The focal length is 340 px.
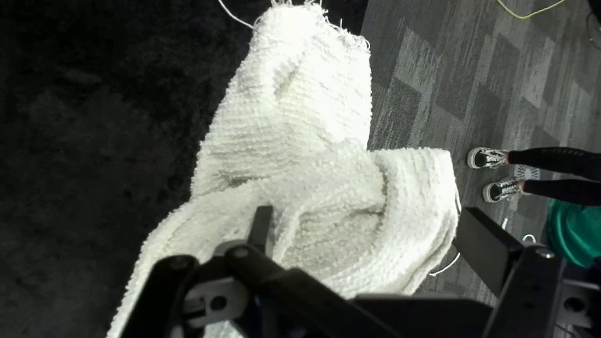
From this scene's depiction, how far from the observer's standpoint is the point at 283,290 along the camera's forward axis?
0.291ft

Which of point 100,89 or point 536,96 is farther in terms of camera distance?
point 536,96

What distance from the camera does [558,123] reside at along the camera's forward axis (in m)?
2.194

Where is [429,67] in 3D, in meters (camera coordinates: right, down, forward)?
(0.608, -0.492, 1.642)

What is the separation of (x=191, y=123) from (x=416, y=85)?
1.571 meters

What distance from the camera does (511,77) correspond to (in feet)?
6.386

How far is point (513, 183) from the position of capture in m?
1.952

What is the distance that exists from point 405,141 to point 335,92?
143.4 cm

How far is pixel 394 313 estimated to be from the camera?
0.288 feet

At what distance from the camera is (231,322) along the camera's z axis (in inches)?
4.60

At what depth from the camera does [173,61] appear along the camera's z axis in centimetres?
19.8

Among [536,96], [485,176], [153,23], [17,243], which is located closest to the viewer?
[17,243]

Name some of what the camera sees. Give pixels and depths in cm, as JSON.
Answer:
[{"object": "white cloth", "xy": [291, 118], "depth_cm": 21.2}]

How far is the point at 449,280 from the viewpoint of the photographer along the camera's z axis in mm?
1669

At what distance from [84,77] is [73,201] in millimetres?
64

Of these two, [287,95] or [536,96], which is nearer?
[287,95]

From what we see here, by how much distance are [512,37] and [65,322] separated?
234.1 cm

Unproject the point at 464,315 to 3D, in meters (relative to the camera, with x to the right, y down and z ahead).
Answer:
(0.042, 0.037, 0.088)
